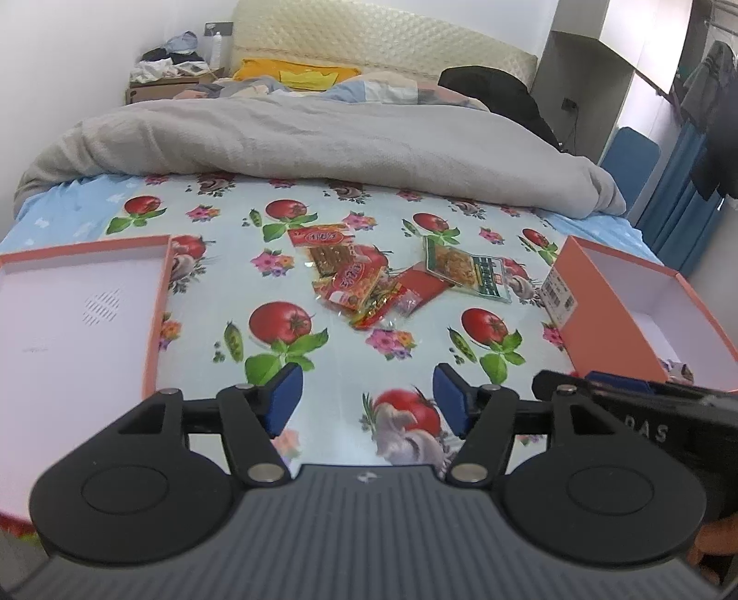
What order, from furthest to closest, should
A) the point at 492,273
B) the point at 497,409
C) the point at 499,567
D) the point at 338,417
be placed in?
the point at 492,273 > the point at 338,417 > the point at 497,409 > the point at 499,567

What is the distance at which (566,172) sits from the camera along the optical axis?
837 mm

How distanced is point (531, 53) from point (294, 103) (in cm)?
186.3

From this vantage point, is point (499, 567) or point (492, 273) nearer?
point (499, 567)

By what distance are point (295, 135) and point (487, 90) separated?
3.029ft

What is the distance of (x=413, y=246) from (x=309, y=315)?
0.23 metres

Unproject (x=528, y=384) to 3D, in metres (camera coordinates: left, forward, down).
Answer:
(-0.191, 0.369, 0.114)

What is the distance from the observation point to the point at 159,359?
0.29 m

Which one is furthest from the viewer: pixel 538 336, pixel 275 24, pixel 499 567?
pixel 275 24

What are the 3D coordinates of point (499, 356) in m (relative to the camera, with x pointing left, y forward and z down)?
(-0.162, 0.399, 0.083)

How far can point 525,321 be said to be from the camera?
46.3 cm

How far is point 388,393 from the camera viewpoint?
1.067 feet

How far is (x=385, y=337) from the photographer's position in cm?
38.7

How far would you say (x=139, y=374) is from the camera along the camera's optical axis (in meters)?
0.27

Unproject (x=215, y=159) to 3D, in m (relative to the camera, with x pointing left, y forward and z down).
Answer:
(0.287, 0.566, -0.244)

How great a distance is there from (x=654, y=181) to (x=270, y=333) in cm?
281.3

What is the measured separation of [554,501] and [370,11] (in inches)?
83.22

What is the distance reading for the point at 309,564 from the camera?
38 mm

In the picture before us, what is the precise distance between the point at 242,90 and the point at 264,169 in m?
0.67

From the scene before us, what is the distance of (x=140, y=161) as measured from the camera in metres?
0.53

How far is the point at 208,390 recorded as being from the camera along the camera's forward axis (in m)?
0.28

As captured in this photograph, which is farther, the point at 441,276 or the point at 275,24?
the point at 275,24

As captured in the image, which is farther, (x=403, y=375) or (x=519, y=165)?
(x=519, y=165)
